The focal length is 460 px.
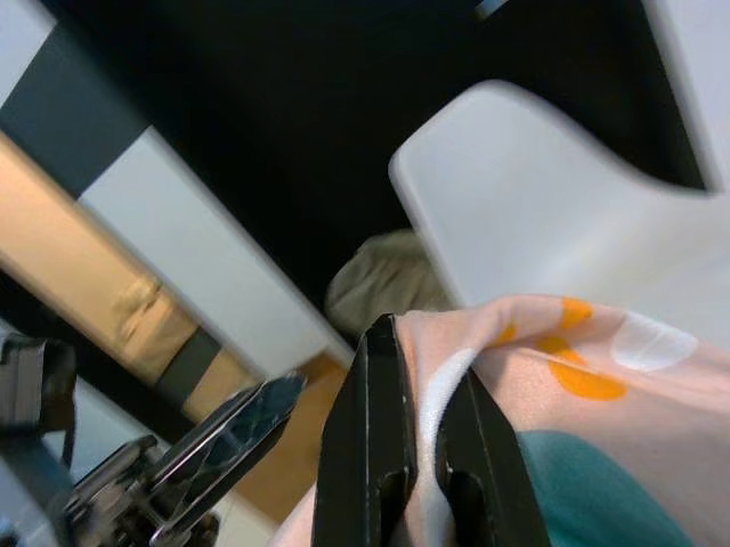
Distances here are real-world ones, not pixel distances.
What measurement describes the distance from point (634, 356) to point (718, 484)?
0.028m

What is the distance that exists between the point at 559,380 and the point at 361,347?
43 mm

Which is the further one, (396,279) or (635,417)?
(396,279)

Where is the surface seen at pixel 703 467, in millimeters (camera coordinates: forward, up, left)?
(83, -36, -62)

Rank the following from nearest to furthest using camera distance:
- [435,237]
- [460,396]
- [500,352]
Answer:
[460,396]
[500,352]
[435,237]

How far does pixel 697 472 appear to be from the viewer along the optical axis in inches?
3.25

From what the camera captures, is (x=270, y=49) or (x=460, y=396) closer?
(x=460, y=396)

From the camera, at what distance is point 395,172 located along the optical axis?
80.9 centimetres

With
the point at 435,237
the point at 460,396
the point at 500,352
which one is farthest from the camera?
the point at 435,237

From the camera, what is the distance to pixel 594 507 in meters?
0.087

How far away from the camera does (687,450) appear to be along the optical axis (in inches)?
3.31

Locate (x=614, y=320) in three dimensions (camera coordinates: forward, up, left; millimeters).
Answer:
(102, -12, -56)

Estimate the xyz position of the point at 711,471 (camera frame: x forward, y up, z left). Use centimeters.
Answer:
(8.2, -3.7, -6.3)

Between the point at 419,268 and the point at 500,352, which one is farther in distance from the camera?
the point at 419,268

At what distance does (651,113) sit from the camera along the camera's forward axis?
0.770 meters

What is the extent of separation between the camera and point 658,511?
84 millimetres

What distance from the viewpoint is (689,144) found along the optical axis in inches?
30.66

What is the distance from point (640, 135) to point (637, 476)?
0.873m

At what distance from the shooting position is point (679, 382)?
0.313ft

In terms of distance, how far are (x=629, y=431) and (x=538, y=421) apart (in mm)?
16

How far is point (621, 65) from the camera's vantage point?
2.463 ft

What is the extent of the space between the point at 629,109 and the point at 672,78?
0.237ft

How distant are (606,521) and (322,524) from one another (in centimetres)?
5.9
